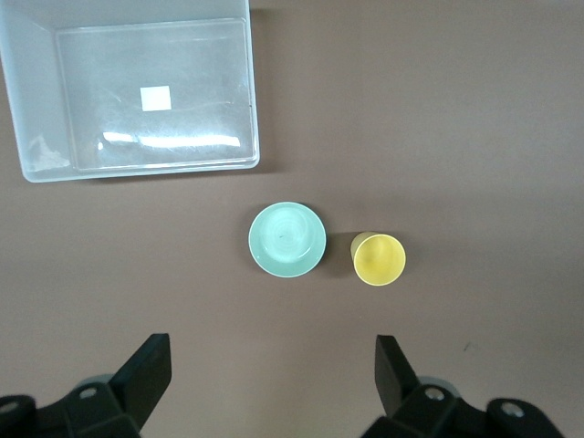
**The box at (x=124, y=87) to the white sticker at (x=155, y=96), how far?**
About 4.9 cm, straight-line.

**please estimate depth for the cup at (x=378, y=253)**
It's roughly 58.3 cm from the lens.

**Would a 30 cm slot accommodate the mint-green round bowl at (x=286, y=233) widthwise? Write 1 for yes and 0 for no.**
1

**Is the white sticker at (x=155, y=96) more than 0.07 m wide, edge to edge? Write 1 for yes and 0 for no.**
0

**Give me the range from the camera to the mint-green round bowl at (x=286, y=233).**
58.7 cm, roughly.

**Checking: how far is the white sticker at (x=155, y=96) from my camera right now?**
Roughly 54.9 cm from the viewpoint.

